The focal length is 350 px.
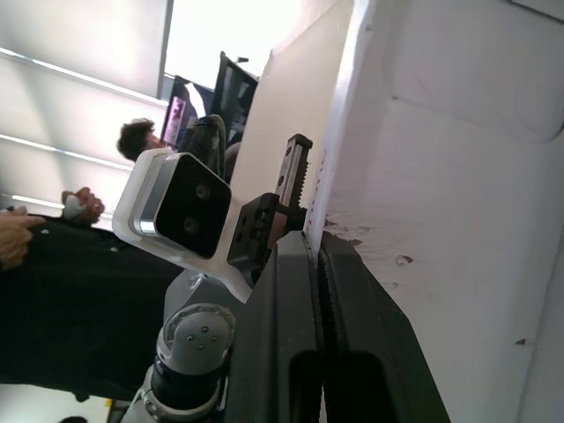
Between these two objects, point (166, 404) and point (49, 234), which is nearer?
point (166, 404)

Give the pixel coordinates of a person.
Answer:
(140,140)

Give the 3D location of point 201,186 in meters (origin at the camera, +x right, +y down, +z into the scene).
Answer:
(-0.035, -0.012, 0.162)

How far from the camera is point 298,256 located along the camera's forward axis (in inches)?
3.05

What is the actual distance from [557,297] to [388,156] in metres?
0.105

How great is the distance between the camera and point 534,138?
0.502ft

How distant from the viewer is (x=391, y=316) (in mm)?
66

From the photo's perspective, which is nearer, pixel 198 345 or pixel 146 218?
pixel 146 218

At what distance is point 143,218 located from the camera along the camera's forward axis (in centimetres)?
14.7

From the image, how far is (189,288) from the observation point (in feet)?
0.798

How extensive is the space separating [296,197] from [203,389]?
186 mm

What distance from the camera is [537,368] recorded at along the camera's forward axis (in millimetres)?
155

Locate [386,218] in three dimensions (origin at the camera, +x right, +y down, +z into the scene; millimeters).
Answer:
(44, 3, 139)

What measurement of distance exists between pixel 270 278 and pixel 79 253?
3.390 ft

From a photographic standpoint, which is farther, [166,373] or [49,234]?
[49,234]

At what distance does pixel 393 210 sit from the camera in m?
0.140

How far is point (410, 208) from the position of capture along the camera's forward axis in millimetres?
142

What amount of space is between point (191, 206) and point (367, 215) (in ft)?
0.254
